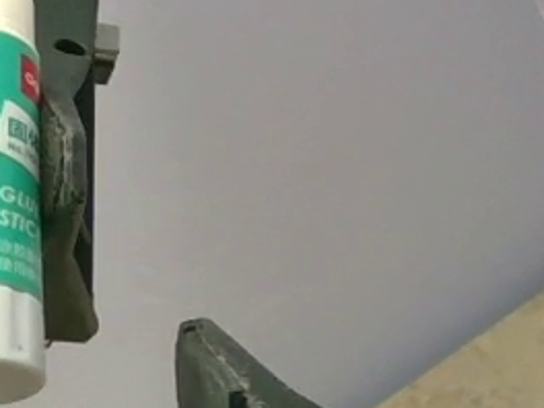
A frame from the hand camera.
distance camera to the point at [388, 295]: 87.4 cm.
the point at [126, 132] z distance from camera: 76.4 cm.
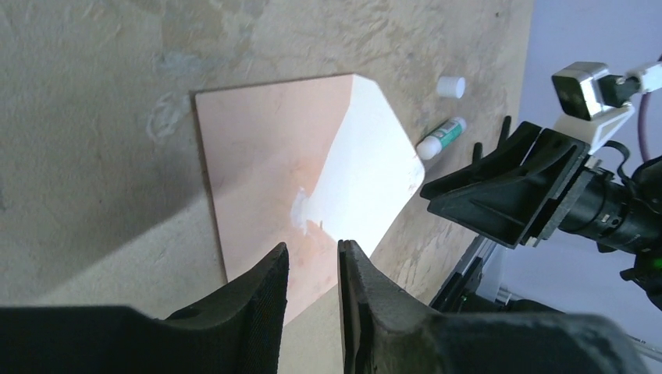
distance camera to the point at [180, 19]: 13.5 cm.
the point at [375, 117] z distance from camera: 25.7 cm.
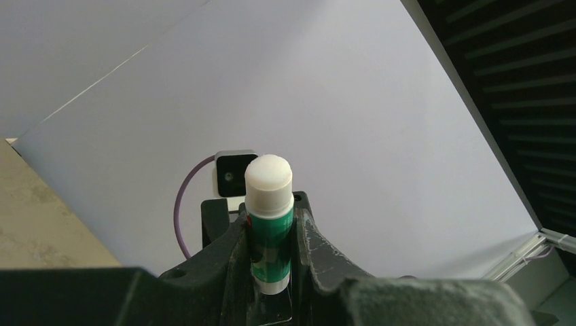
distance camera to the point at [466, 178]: 79.7 cm.
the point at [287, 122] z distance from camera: 73.0 cm.
